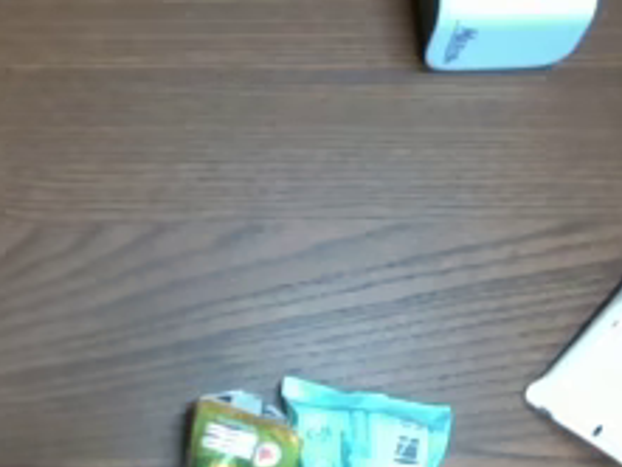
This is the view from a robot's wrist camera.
What's the depth of the spot at pixel (598, 187) in this frame?
A) 22.6 centimeters
B) 52.9 centimeters
C) 14.8 centimeters
D) 34.6 centimeters
Answer: B
Work out how far the spot at pixel (139, 9) is from the camera's viewpoint.
A) 51.7 centimeters
B) 26.5 centimeters
C) 13.6 centimeters
D) 101.0 centimeters
Answer: A
Is the separation between the spot at pixel (609, 423) and the camera under 85 centimeters?
A) No
B) Yes
Answer: B
dist the spot at pixel (609, 423) to the spot at pixel (462, 49)?
A) 77.4 centimeters
B) 11.2 centimeters
C) 21.4 centimeters
D) 40.7 centimeters
Answer: C
Quick one: depth of the spot at pixel (60, 54)?
A) 16.6 centimeters
B) 9.6 centimeters
C) 28.9 centimeters
D) 50.3 centimeters
Answer: D
If I'm looking through this camera, how far away is the spot at pixel (462, 49)?
A) 23.5 centimeters
B) 50.8 centimeters
Answer: B
